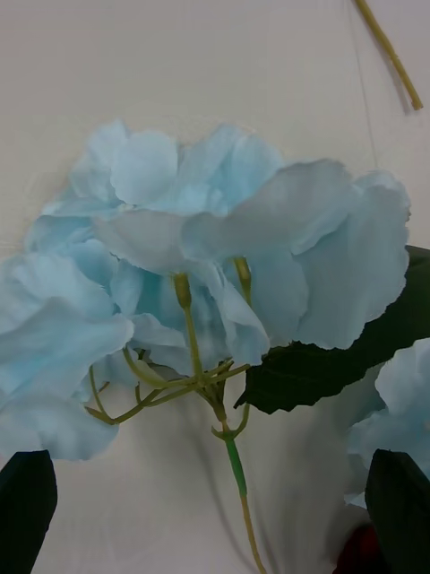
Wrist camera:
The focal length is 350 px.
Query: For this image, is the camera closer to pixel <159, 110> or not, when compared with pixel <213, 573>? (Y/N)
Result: Y.
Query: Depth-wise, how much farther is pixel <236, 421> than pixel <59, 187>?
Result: 2.8cm more distance.
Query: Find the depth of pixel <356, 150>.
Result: About 16.2cm.
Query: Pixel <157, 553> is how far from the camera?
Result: The camera is 17.2cm from pixel <157, 553>.
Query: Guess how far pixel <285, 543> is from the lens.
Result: Estimated at 18.4cm.
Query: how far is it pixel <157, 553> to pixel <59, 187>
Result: 17.8cm
